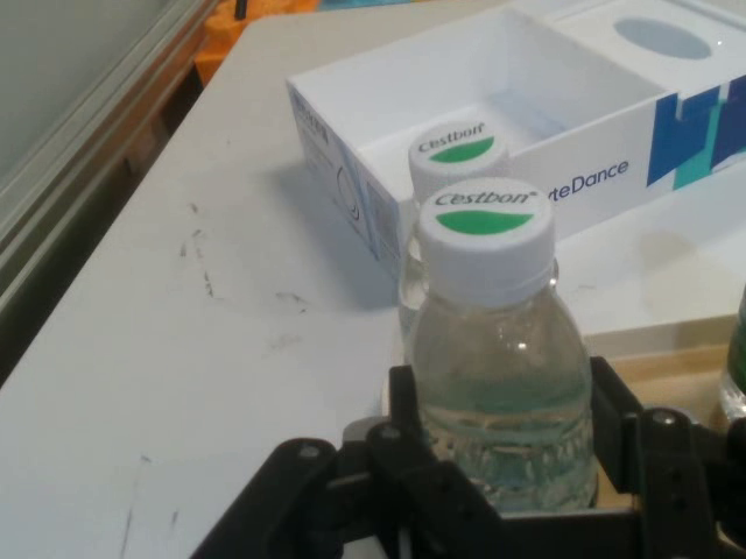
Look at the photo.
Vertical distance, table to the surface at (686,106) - 7cm
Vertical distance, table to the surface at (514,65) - 3cm
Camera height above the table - 30cm
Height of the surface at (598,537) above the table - 19cm
